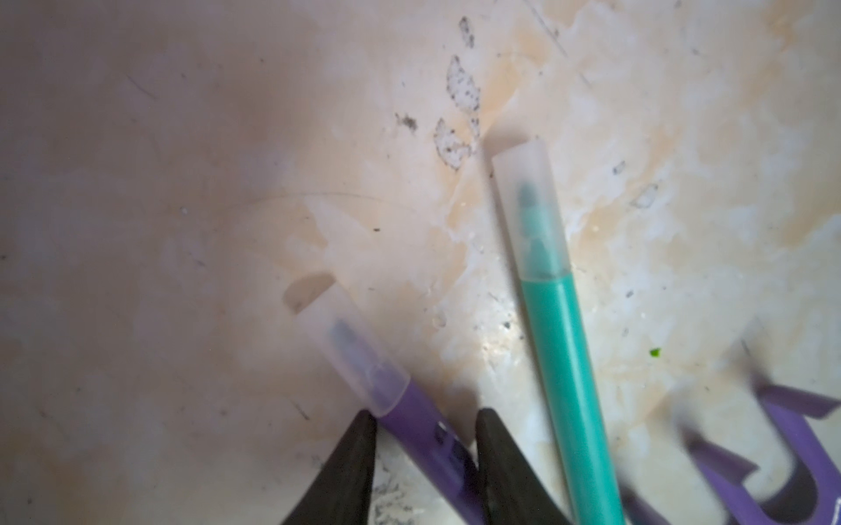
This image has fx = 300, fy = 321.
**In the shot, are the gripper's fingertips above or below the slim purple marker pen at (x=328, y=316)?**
The gripper's fingertips appear below the slim purple marker pen at (x=328, y=316) in the shot.

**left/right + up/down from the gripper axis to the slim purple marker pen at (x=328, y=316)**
Move 30 mm left and 32 mm up.

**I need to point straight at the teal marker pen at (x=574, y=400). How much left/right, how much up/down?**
Shift 44 mm right and 13 mm up.

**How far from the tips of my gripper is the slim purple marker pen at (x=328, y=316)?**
I estimate 46 mm.

